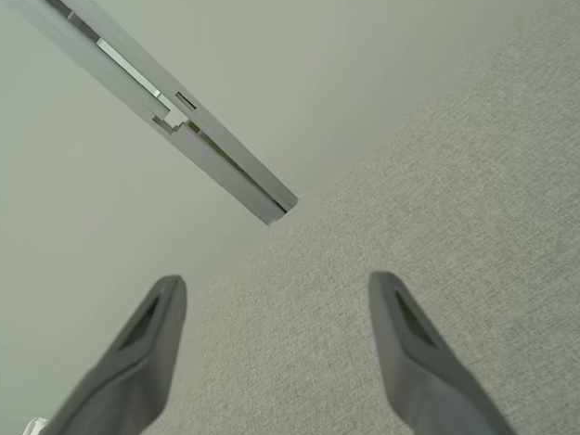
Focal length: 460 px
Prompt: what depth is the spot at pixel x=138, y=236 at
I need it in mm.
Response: 804 mm.

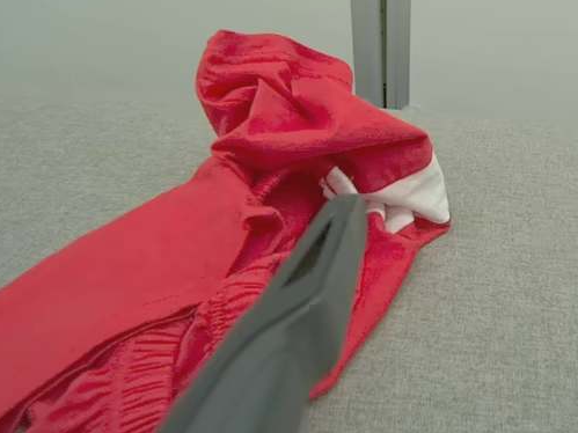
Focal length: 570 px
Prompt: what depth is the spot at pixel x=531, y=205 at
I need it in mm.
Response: 323 mm.

